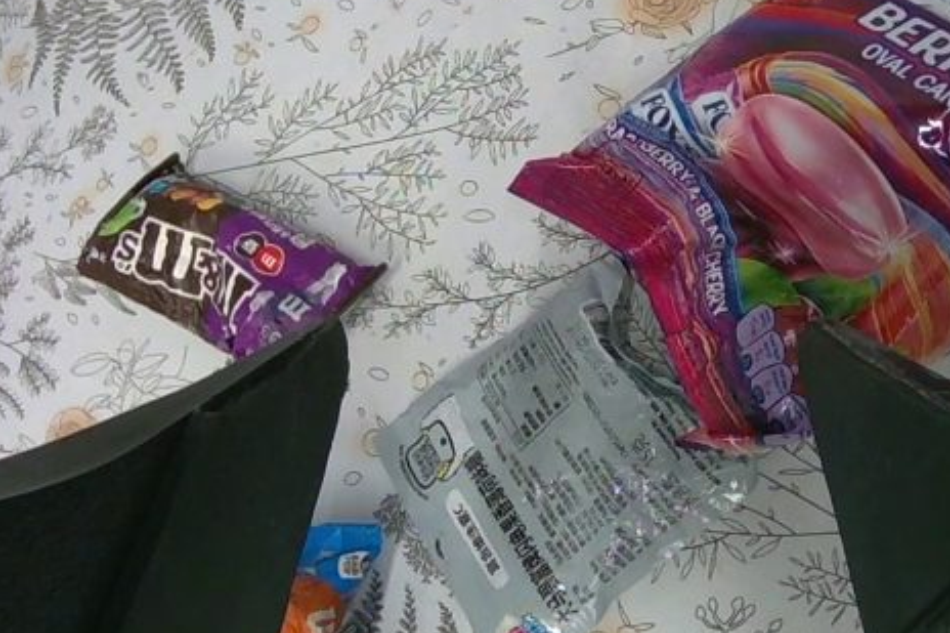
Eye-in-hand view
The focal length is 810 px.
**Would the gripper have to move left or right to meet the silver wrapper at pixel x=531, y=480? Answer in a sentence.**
The silver wrapper at pixel x=531, y=480 is positioned to the gripper's left.

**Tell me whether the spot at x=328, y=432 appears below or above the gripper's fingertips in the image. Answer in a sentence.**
The spot at x=328, y=432 appears below the gripper's fingertips in the image.

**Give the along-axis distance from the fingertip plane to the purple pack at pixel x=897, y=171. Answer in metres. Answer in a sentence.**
The fingertips would come level with the purple pack at pixel x=897, y=171 after a forward move of 0.046 m.

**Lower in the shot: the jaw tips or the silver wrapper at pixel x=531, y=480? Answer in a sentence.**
The silver wrapper at pixel x=531, y=480 is lower in the shot.

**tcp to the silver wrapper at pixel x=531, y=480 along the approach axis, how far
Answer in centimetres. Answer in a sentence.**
Projected onto the approach axis, the distance from the fingertips to the silver wrapper at pixel x=531, y=480 comes to 1.4 cm.

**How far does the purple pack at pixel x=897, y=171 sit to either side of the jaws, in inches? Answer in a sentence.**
Measured left/right from the fingertips, the purple pack at pixel x=897, y=171 sits 2.9 in right.

